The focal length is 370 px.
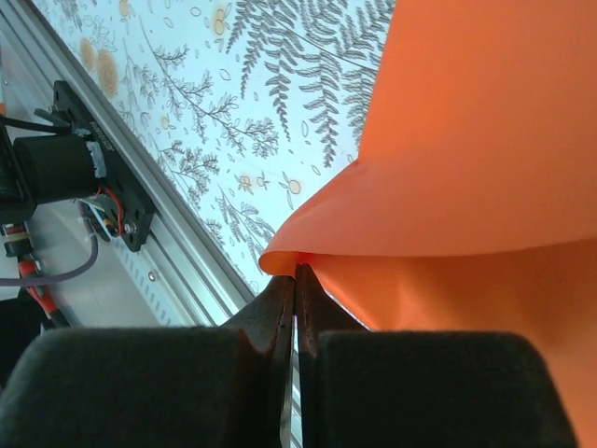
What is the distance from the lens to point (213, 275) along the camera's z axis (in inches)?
11.51

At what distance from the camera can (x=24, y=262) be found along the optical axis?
0.676 meters

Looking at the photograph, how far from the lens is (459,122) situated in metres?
0.136

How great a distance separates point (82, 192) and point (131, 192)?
0.064 metres

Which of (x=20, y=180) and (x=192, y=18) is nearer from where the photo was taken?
(x=192, y=18)

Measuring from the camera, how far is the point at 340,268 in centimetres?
15.5

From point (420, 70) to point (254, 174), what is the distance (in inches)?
4.66

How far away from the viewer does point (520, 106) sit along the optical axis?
12.1 centimetres

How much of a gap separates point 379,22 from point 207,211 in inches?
6.87

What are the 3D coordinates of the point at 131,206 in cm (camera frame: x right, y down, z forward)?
(-15.4, -1.4, 33.3)

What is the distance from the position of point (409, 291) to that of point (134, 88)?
0.271 m

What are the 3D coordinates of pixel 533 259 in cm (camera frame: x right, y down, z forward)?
(8.4, 1.3, 13.1)

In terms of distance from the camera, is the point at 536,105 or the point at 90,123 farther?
the point at 90,123

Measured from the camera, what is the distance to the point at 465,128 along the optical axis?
0.443 feet

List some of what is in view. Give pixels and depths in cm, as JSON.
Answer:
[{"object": "aluminium rail", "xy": [178, 271], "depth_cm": 32.8}]

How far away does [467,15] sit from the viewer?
12.5 centimetres

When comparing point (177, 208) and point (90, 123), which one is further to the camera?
point (90, 123)

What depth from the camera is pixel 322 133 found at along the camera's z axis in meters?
0.187
